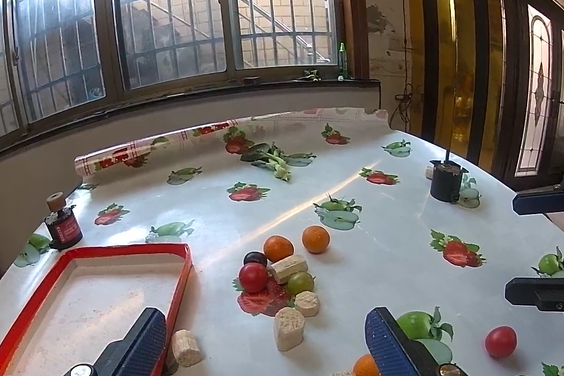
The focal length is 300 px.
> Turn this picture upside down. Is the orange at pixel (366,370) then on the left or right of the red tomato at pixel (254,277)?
Left
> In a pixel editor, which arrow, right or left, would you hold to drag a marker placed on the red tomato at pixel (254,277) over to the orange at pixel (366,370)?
Right
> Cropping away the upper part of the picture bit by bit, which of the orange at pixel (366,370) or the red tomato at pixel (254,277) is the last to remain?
The orange
